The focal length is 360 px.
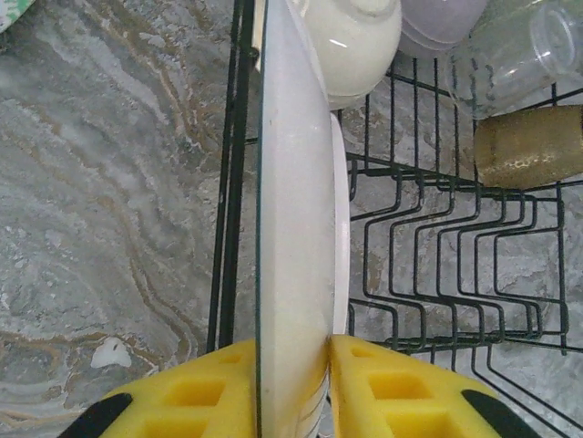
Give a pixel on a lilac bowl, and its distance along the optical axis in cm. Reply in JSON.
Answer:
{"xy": [437, 22], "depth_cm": 27.0}

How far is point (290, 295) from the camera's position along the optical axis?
0.237ft

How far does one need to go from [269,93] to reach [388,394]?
0.213 ft

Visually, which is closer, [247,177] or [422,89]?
[247,177]

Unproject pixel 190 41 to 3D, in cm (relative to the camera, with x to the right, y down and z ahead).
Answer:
(-7.2, -12.5, 24.9)

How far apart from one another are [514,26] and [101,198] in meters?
0.33

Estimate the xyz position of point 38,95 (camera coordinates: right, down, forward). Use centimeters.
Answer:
(-14.9, -7.3, 20.6)

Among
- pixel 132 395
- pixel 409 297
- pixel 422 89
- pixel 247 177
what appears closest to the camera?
pixel 132 395

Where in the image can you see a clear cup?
[519, 55]

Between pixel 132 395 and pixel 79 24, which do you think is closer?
pixel 132 395

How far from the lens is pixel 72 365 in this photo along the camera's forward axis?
20.1cm

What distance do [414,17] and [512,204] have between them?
0.771 feet

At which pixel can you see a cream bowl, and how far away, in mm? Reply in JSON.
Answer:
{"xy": [351, 37], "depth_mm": 209}

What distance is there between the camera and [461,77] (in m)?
0.32

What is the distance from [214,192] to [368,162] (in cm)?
13.4

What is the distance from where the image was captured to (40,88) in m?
0.21

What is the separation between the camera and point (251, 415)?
0.06 metres

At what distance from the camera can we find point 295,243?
0.07m

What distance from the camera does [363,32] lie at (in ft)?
0.69

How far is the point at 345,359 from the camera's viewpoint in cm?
7.6

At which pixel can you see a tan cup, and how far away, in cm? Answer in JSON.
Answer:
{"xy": [528, 147], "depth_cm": 29.2}
